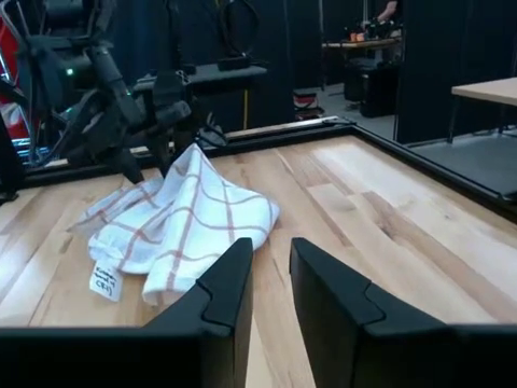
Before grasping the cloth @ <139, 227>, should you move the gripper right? no
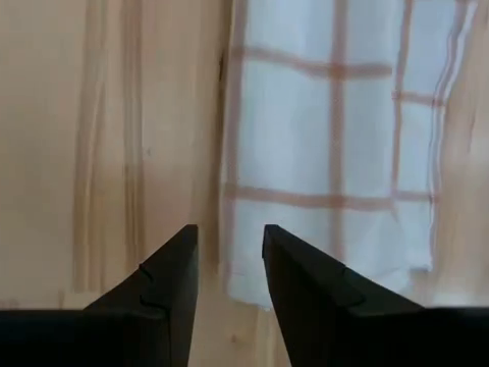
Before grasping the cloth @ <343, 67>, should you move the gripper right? yes
